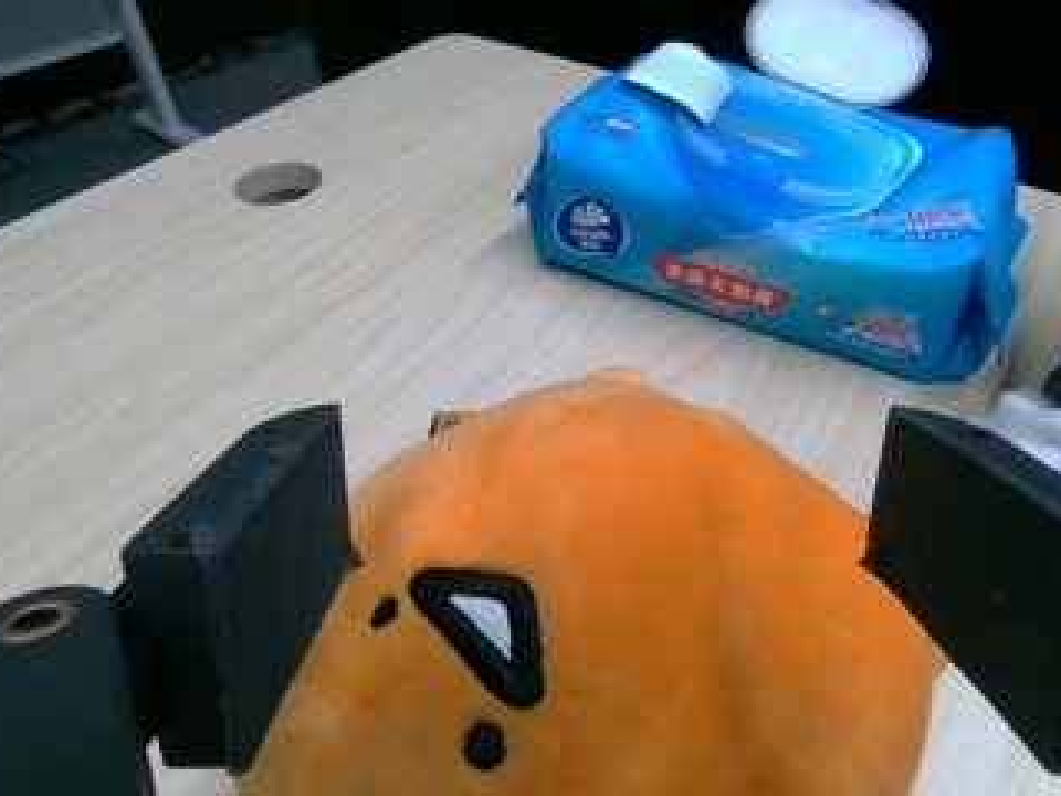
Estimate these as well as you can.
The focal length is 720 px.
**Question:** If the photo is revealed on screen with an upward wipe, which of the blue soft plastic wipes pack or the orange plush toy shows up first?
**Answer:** the orange plush toy

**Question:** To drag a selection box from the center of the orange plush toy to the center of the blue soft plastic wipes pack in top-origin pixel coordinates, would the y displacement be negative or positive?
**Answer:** negative

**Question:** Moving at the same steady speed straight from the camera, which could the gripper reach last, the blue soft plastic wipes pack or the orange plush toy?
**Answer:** the blue soft plastic wipes pack

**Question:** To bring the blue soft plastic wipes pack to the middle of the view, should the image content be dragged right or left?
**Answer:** left

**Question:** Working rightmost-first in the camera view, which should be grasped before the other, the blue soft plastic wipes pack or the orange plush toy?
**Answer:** the blue soft plastic wipes pack

